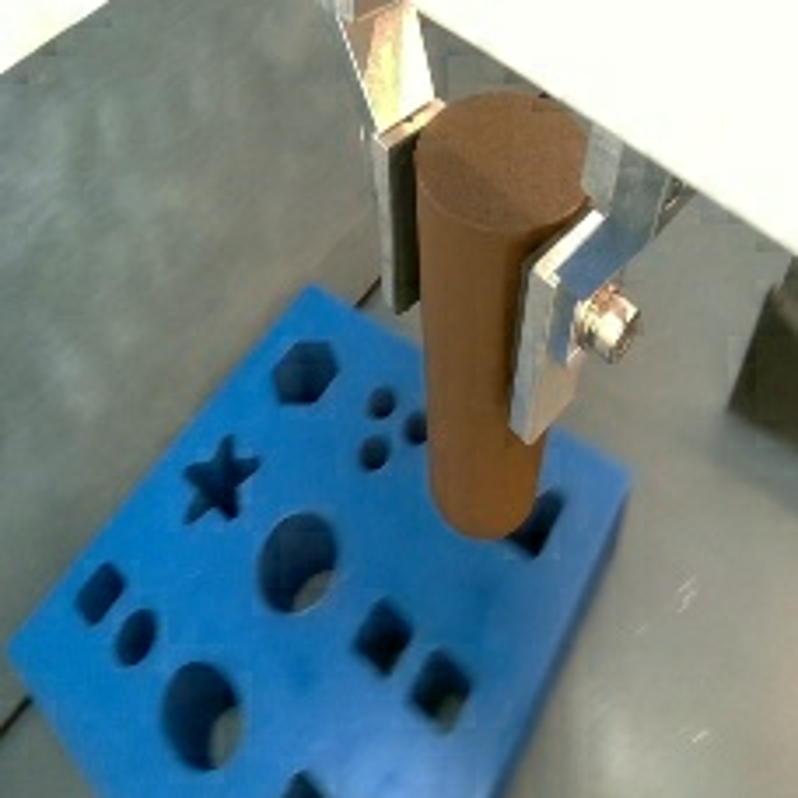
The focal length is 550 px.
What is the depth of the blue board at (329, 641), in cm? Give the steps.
True span ≈ 23.1 cm
Opposite edges: (117, 519), (517, 750)
Apparent span = √((517 - 117)² + (750 - 519)²) = 462 px
Distance = focal length × true span / apparent span = 550 × 23.1 / 462 = 27.5 cm
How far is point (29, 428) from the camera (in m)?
0.31
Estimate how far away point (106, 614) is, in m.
0.30
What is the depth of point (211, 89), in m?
0.37
